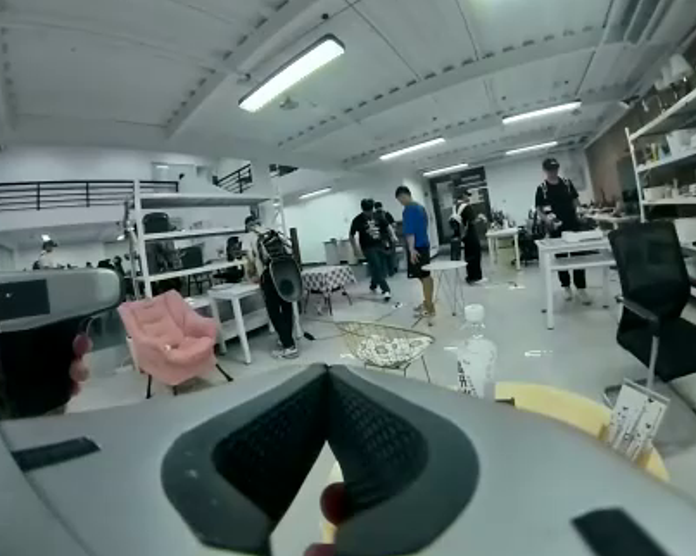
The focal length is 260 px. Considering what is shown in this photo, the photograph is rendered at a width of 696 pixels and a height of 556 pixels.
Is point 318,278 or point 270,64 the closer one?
point 270,64

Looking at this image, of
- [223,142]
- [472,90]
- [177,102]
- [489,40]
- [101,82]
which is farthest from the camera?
[223,142]

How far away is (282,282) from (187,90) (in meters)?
2.363

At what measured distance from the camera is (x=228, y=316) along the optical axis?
10.947 ft

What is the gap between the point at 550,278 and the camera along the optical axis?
2.167 meters

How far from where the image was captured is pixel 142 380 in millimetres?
2202

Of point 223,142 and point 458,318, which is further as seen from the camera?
point 223,142

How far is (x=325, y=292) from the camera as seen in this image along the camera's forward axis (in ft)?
12.882

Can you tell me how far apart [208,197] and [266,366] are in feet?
6.950

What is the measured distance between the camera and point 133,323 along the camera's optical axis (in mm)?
1866

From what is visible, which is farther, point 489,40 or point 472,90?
point 472,90

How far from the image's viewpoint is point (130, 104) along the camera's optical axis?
196.1 cm

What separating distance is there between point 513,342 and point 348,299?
2863 mm

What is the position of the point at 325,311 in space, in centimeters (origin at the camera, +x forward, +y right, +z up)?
(408.8, -34.6, -53.0)

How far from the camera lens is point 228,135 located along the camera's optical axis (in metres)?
3.456

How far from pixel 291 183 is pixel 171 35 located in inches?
162.30

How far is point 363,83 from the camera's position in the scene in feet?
8.720

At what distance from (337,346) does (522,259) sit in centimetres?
442.7

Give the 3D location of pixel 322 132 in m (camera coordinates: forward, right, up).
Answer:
(3.746, -0.390, 2.328)

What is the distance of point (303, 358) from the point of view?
8.698 ft

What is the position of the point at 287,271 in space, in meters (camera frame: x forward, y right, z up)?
(2.544, -0.597, 0.054)

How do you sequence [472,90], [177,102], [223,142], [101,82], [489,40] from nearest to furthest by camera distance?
1. [101,82]
2. [489,40]
3. [177,102]
4. [472,90]
5. [223,142]

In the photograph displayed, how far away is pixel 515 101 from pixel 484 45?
1.890 meters
